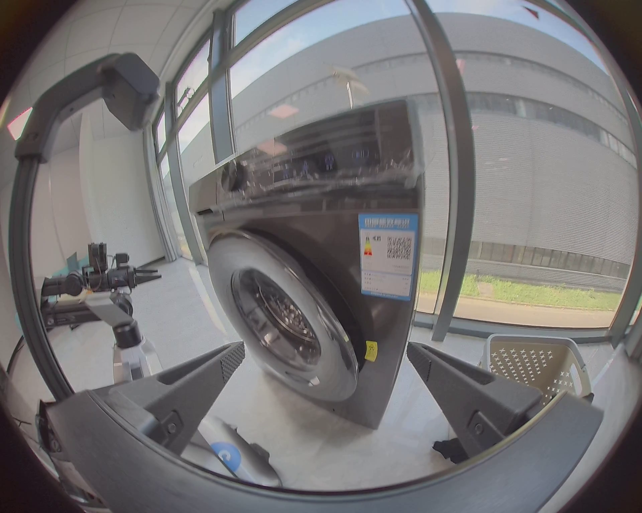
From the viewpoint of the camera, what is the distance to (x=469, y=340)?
64.3 cm

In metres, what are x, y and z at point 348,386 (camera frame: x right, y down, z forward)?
(0.051, 0.240, 0.274)

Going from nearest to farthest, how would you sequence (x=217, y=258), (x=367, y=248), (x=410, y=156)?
1. (x=410, y=156)
2. (x=367, y=248)
3. (x=217, y=258)

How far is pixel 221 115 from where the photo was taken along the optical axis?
97.5 centimetres

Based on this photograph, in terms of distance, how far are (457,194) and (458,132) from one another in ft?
0.703

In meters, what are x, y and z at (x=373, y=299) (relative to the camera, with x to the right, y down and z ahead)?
(0.071, 0.058, 0.227)

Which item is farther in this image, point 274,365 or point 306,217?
point 274,365

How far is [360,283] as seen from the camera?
22.8 cm

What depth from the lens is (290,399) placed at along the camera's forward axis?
55.9cm

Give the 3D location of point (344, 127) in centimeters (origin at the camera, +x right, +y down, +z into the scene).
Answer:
(2.6, -14.3, 16.4)

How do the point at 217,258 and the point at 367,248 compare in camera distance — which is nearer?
the point at 367,248

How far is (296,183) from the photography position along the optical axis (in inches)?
8.29

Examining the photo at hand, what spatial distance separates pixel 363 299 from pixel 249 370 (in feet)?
2.518

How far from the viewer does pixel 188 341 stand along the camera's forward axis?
0.870 m

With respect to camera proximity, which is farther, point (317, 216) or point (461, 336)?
point (461, 336)

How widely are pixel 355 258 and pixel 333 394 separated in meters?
0.320

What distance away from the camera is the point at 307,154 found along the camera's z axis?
0.195 meters

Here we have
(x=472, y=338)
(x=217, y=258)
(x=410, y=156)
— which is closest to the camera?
(x=410, y=156)

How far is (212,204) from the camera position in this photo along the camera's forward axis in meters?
0.344

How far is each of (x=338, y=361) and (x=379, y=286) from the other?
0.507ft

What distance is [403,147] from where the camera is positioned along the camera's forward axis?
0.140 meters

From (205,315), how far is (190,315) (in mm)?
156

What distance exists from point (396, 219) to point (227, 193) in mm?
299
